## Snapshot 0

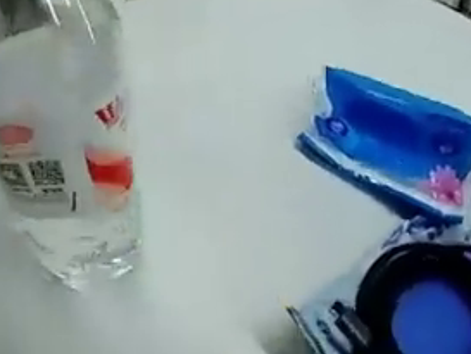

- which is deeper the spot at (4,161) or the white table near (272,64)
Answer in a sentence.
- In terms of distance to the camera, between the spot at (4,161) and the white table near (272,64) the larger belongs to the white table near (272,64).
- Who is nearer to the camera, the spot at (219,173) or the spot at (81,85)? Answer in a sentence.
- Depth-wise, of the spot at (219,173) and the spot at (81,85), the nearer is the spot at (81,85).
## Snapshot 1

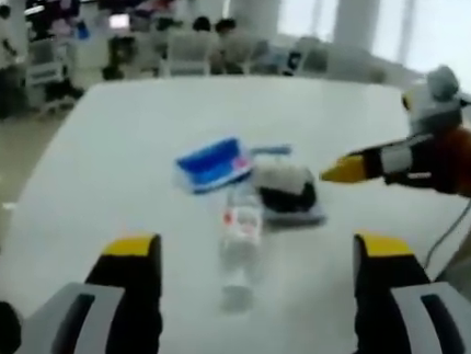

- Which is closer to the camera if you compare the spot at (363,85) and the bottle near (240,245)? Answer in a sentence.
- The nearer to the camera, of the spot at (363,85) and the bottle near (240,245), is the bottle near (240,245).
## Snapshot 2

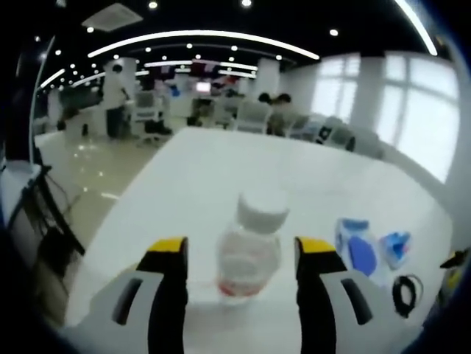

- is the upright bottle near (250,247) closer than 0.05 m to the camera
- no
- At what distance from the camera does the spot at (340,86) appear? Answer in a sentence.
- The distance from the camera to the spot at (340,86) is 2.667 m.
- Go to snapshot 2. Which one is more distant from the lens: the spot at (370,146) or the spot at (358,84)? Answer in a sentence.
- Between the spot at (370,146) and the spot at (358,84), the object deeper in the scene is the spot at (358,84).
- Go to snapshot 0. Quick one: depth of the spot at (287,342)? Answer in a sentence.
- The camera sees the spot at (287,342) at a depth of 0.159 m.
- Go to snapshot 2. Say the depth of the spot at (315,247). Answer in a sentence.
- From the lens, the spot at (315,247) is about 0.082 m away.
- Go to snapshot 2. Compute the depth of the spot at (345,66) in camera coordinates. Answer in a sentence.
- From the look of it, the spot at (345,66) is 2.347 m from the camera.
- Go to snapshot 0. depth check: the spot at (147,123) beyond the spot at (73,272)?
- yes
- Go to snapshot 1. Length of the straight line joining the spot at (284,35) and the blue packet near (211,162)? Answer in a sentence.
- distance from the spot at (284,35) to the blue packet near (211,162) is roughly 4.414 m
